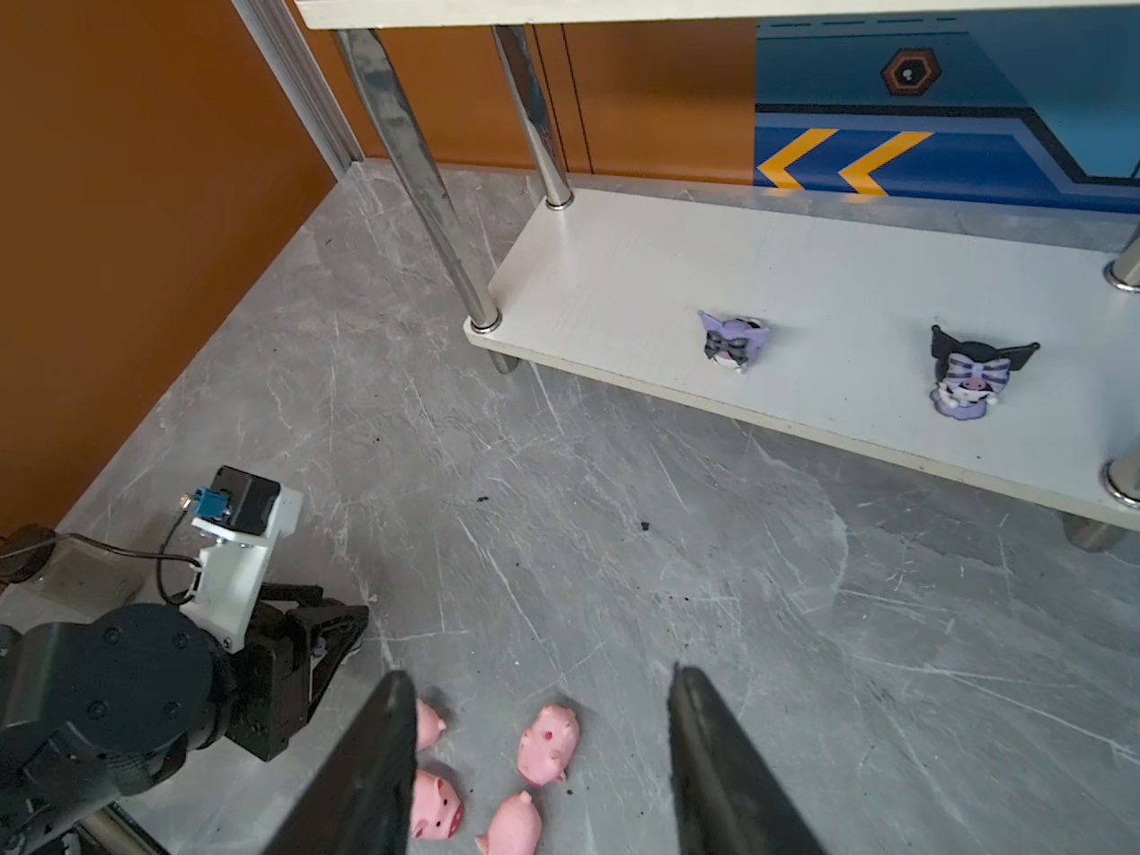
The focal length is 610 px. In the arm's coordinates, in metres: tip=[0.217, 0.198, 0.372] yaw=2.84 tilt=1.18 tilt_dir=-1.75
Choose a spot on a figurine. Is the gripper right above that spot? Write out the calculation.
Figurine: at (976, 367)
Spot straight below the gripper: (699, 838)
Error right in the picture ≈ 0.205 m
Error up in the picture ≈ 0.198 m
Picture right, in the arm's axes = (cos(yaw), sin(yaw)) = (cos(2.84), sin(2.84)) = (-0.955, 0.297)
Picture up, in the arm's axes = (-sin(yaw), cos(yaw)) = (-0.297, -0.955)
Move = error right * picture right + error up * picture up = 0.205 * (-0.955, 0.297) + 0.198 * (-0.297, -0.955) = (-0.255, -0.128) m
Goal = tip + move = (0.217, 0.198) + (-0.255, -0.128) = (-0.038, 0.070) m
Distance to move = sqrt((-0.255)^2 + (-0.128)^2) = 0.285 m
Lined up (within 0.02 m)? 0.285 >= 0.02, so no
